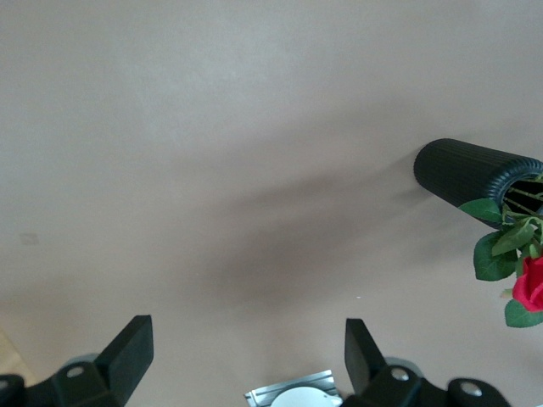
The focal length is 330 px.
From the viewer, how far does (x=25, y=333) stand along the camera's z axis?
0.644 metres

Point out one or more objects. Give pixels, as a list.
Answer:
- red rose (530, 284)

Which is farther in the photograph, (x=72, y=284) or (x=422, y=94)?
(x=72, y=284)

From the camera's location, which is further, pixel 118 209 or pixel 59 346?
pixel 59 346

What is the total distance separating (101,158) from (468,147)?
1.932 ft

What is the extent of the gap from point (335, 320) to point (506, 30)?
0.586 metres

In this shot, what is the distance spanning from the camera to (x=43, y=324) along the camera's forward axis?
0.639 m

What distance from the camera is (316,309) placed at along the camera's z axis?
65.9 cm

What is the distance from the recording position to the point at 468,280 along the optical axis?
2.153 feet

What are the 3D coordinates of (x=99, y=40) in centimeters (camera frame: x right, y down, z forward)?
(-26.2, -24.8, 49.0)

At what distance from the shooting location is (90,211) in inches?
22.51

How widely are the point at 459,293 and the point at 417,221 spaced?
195 millimetres

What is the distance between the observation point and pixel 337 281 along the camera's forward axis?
2.102 feet

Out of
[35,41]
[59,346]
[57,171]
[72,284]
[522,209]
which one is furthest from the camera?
[59,346]

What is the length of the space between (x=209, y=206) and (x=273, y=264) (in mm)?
162

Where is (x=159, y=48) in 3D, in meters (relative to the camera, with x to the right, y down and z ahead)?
(-0.174, -0.238, 0.498)

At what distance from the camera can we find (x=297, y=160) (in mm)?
563

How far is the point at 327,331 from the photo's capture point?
67.7 centimetres
